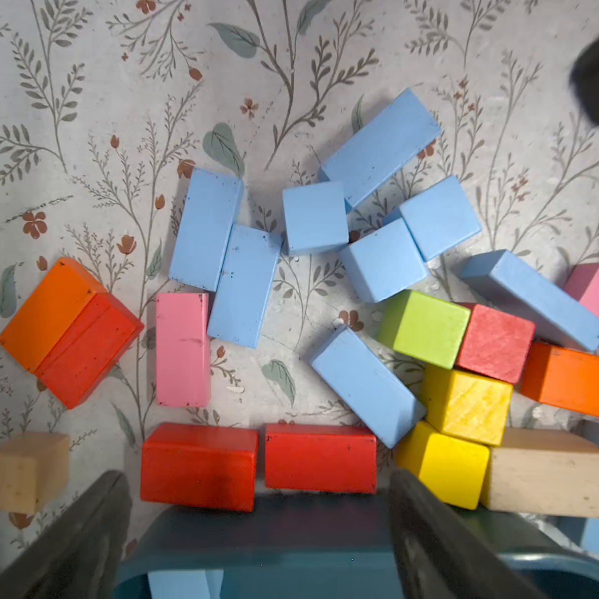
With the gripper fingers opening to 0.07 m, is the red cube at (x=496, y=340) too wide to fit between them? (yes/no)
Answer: no
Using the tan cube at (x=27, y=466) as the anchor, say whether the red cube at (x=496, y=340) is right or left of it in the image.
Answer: right
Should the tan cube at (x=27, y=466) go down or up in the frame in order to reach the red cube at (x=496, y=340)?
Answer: up
